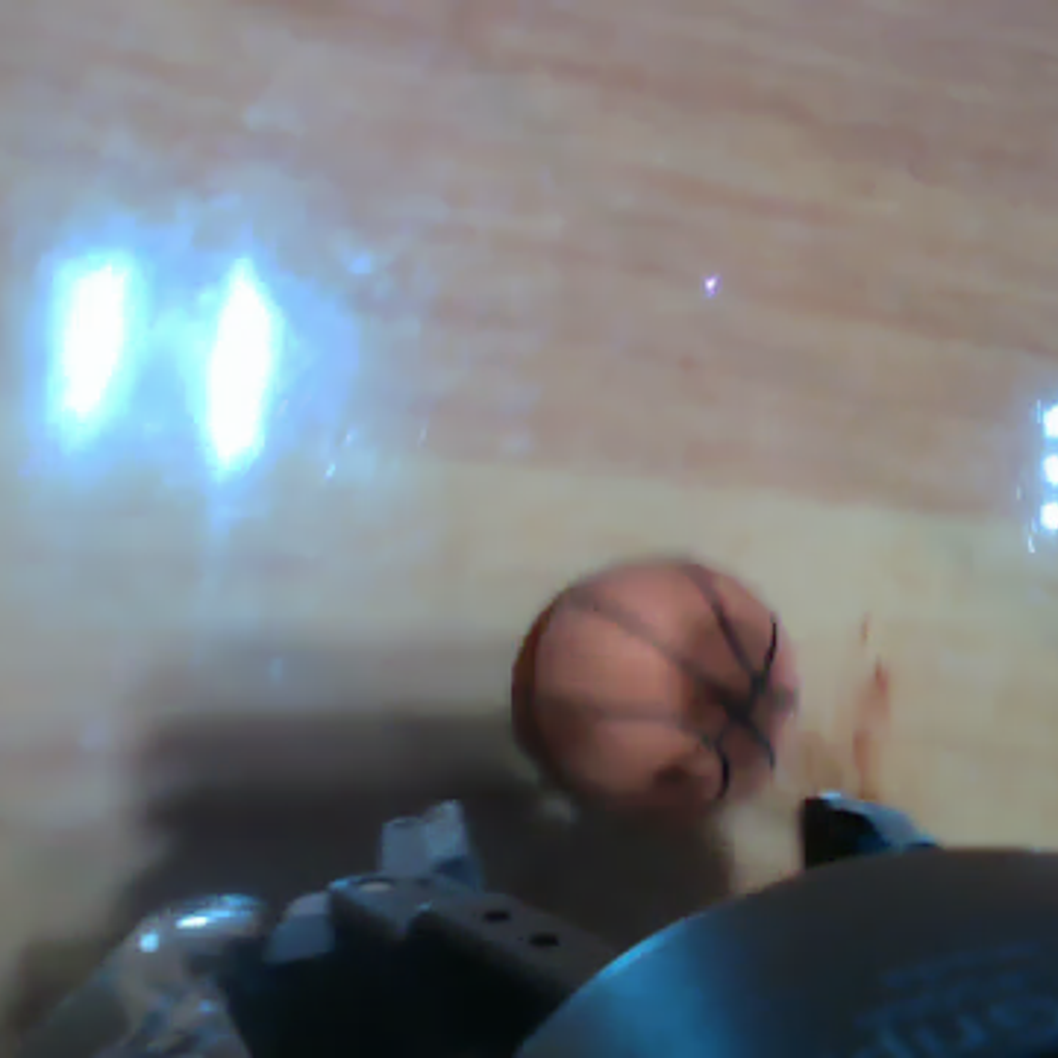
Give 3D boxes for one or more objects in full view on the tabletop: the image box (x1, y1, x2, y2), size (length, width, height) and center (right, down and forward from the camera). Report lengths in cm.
1. small orange basketball: [511, 558, 799, 817], [5.5, 5.3, 5.8], [2.4, 3.5, 31.5] cm

